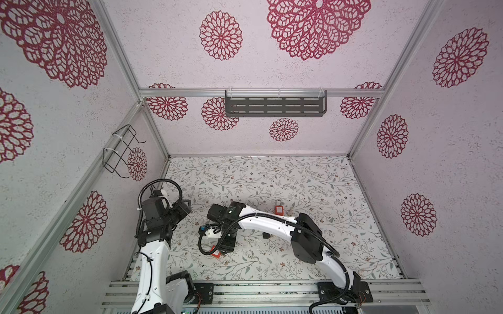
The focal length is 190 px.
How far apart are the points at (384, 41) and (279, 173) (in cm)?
75.1
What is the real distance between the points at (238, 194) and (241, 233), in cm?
22.5
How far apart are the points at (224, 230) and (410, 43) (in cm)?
104.5
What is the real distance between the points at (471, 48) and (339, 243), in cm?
80.7
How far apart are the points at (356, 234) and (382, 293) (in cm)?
23.8
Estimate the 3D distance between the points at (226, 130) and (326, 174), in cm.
64.2
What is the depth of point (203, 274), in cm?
80.5
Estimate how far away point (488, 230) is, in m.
0.563
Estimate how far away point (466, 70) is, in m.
0.611
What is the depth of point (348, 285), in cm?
62.2
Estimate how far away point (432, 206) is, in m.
0.735
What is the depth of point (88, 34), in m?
0.670
